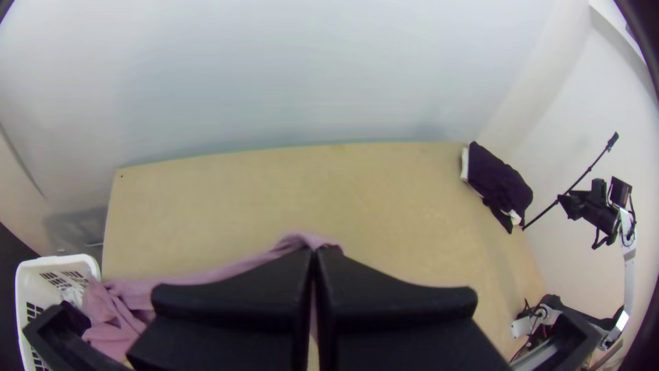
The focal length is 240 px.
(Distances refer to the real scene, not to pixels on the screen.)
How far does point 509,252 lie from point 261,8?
2.978 feet

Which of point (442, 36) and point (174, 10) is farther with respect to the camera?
point (442, 36)

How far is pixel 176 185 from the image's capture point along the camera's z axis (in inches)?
18.36

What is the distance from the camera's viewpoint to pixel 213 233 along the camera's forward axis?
1.393ft

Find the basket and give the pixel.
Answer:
(58, 261)

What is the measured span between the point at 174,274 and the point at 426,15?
0.792 meters

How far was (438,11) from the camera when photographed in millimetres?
407

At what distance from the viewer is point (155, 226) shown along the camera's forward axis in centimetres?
40.1

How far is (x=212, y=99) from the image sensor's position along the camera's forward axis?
1.498ft

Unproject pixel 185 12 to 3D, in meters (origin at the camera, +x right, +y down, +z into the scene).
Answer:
(-0.226, -0.313, 0.284)

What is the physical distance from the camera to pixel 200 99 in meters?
0.445

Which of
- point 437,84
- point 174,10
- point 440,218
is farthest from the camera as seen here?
point 437,84

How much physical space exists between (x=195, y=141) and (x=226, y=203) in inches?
7.47

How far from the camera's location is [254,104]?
50.9cm

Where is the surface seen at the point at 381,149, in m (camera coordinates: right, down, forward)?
(0.199, -0.119, 0.664)

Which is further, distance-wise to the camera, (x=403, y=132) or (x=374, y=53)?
(x=403, y=132)

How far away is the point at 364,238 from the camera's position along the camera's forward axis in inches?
19.04

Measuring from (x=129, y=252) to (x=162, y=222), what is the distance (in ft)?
0.325
